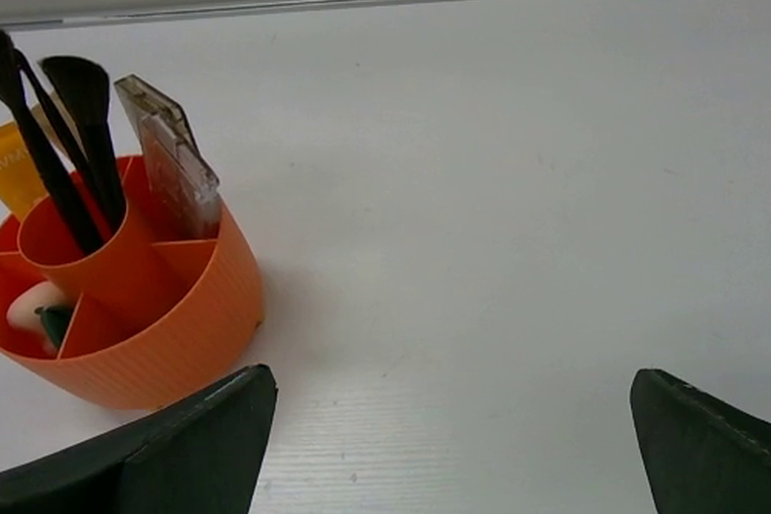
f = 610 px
closest to end effector among the holder at pixel [148, 333] and the brushes at pixel [59, 131]: the holder
